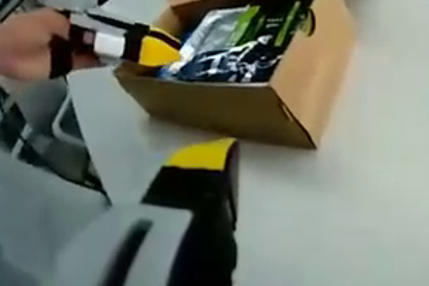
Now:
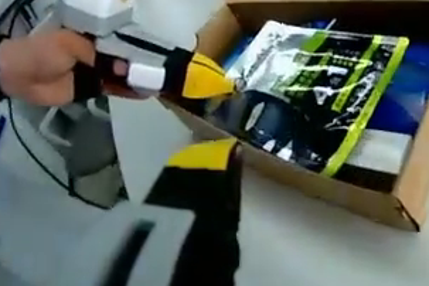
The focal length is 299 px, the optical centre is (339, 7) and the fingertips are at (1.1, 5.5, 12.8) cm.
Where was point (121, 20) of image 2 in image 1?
[90, 2]
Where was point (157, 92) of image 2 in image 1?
[118, 60]
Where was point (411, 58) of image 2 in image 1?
[298, 21]
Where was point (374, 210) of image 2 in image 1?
[274, 123]
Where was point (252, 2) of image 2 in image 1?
[191, 3]
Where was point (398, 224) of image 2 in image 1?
[296, 139]
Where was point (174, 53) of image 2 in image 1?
[134, 27]
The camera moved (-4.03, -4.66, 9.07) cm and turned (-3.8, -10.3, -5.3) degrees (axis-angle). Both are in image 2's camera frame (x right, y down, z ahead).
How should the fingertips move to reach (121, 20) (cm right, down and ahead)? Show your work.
Same point in image 1: (90, 2)
Lens distortion: too large to triangulate
Depth by eye ≈ 21.9 cm
Right of the camera ≈ -19.9 cm
Down from the camera ≈ 1.2 cm
Offset = (right, down, depth) − fingertips = (-19.9, 1.2, 21.9) − (1.1, 5.5, 12.8) = (-21.0, -4.3, 9.1) cm
Would the fingertips close on that exact spot? no
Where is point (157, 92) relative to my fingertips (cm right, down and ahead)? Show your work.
Same point in image 1: (118, 60)
Lens distortion: large, but it mostly cancels out here
Corrected for the turn = (118, 60) rotated by (3.8, 10.3, 5.3) degrees = (191, 19)
Disparity in y = 19 − 92 = -73 px
Pixels from centre = 19 − 7 = 12 px
Depth = (focal length × move down − pixels from centre × move ahead) ÷ disparity = (299 × (-4.66) − 12 × 9.07) ÷ (-73) = (-1393.34 − 108.84) ÷ (-73) = -1502.18 ÷ (-73) = 20.6 cm
Right of the camera ≈ -15.0 cm
Down from the camera ≈ 7.0 cm
Offset = (right, down, depth) − fingertips = (-15.0, 7.0, 20.6) − (1.1, 5.5, 12.8) = (-16.1, 1.5, 7.8) cm
Would the fingertips close on that exact spot? no
